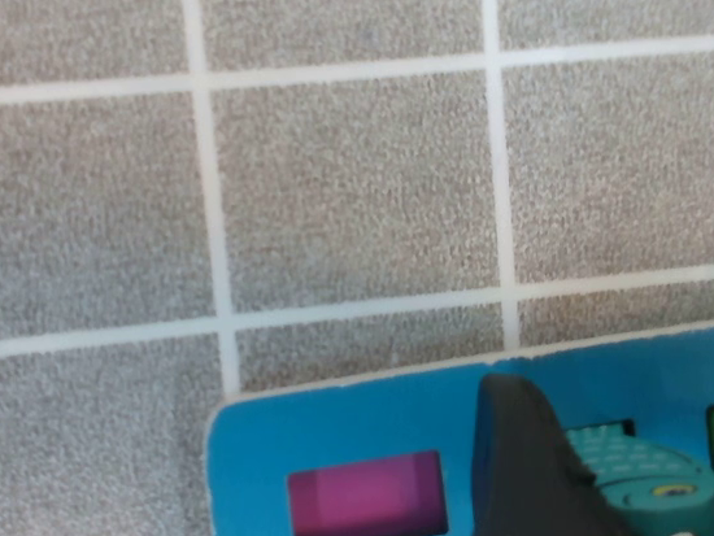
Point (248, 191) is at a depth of 13.2 cm.
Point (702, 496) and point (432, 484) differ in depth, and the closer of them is point (702, 496).
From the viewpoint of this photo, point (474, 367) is 13.2 cm away.
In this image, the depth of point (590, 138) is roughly 13.9 cm.
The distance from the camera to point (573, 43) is 13.8 cm.
